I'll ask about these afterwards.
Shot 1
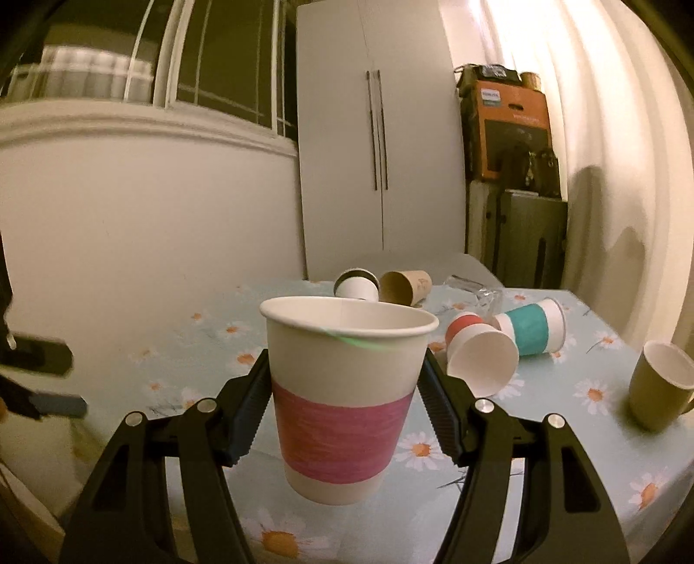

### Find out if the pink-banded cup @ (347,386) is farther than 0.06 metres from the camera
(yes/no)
yes

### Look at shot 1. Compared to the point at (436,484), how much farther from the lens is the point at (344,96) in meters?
About 1.171 metres further away.

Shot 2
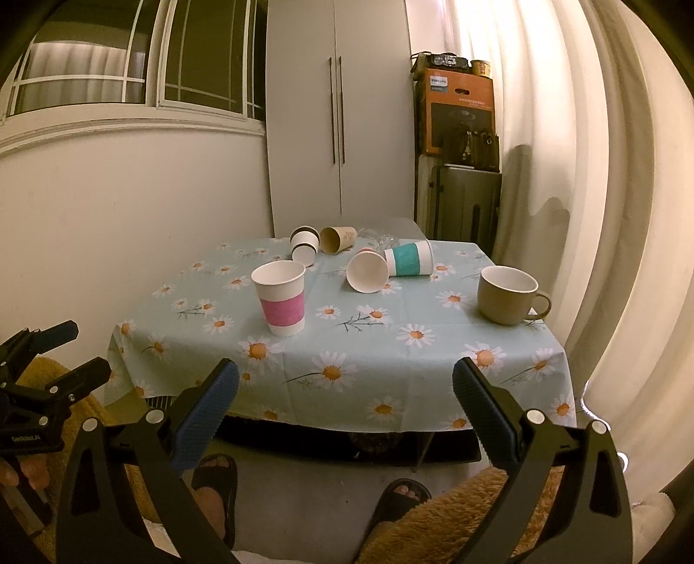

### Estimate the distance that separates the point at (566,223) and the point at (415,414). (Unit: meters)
Approximately 0.994 metres.

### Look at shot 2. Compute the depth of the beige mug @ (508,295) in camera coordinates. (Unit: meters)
0.328 metres.

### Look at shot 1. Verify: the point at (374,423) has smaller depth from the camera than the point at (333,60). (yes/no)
yes

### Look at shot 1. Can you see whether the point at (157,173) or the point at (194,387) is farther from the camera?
That's the point at (157,173).

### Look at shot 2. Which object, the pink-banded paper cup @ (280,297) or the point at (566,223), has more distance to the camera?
The point at (566,223) lies farther out.

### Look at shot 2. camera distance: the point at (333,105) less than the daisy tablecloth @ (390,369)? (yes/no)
no

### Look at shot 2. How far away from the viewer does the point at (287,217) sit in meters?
Somewhere near 1.846 metres.

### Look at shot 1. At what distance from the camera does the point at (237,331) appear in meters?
The depth is 0.393 metres.

